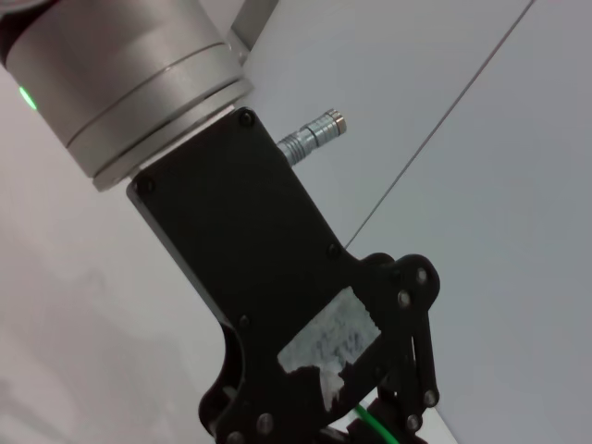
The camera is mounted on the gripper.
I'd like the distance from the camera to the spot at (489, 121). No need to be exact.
It's 0.49 m away.
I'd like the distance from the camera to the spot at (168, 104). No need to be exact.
It's 0.14 m away.
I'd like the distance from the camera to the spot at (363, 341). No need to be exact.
It's 0.16 m away.
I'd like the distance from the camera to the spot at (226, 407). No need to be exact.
It's 0.15 m away.
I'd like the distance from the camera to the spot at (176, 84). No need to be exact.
It's 0.14 m away.
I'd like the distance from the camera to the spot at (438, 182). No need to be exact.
It's 0.52 m away.
